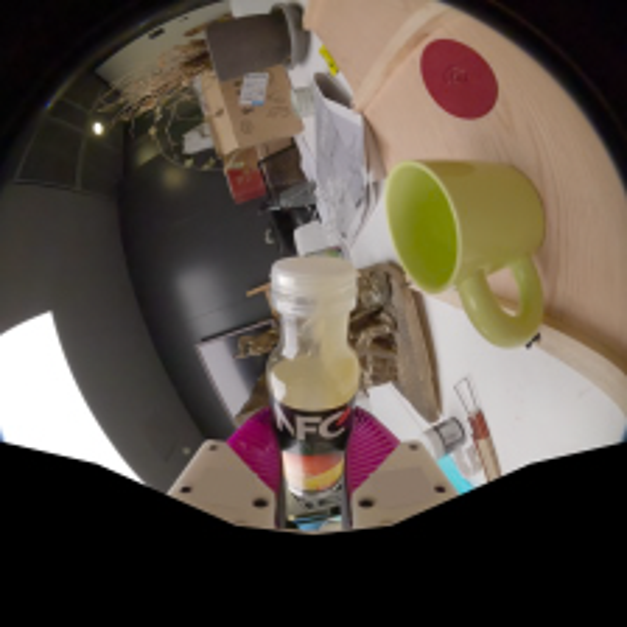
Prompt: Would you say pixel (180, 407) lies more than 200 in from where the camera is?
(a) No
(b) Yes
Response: a

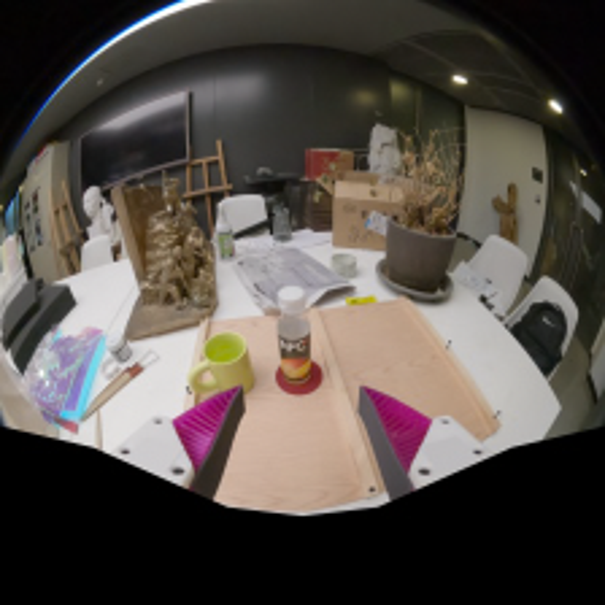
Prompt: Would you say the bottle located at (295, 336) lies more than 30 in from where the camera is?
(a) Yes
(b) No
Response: b

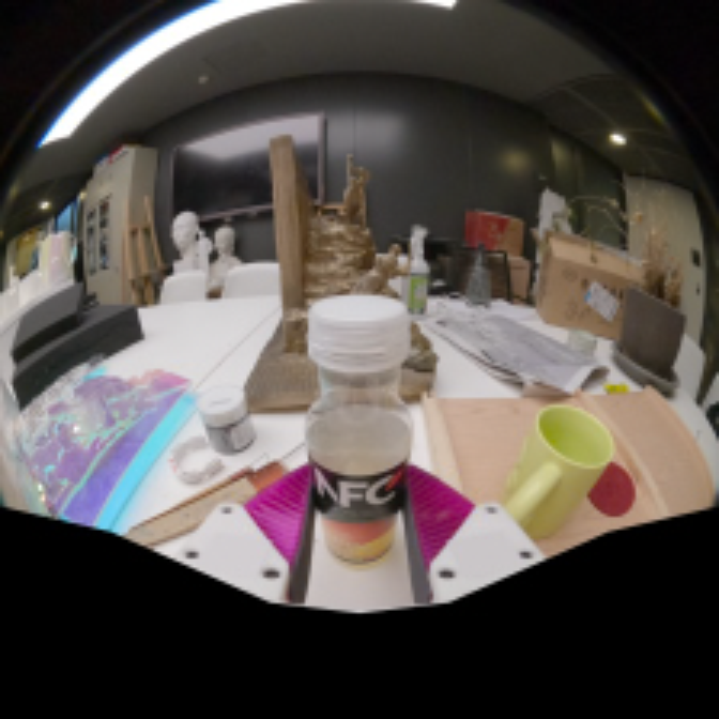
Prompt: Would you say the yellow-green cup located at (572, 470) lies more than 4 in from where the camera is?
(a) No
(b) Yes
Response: b

